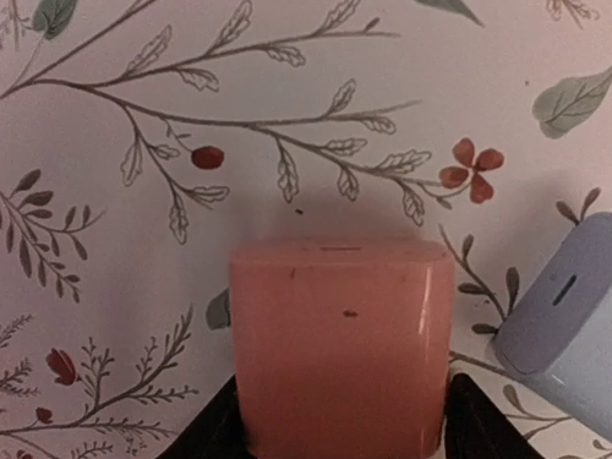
sideways offset of the pale blue plug at x=605, y=323 from fingertips (centimeters; count left as positive): -5
pre-approach TCP alignment for the pink plug at x=339, y=349 (centimeters; use signs: + is left and up): (0, 3)
Tool tip up/down in camera frame to the pale blue plug at x=605, y=323: up
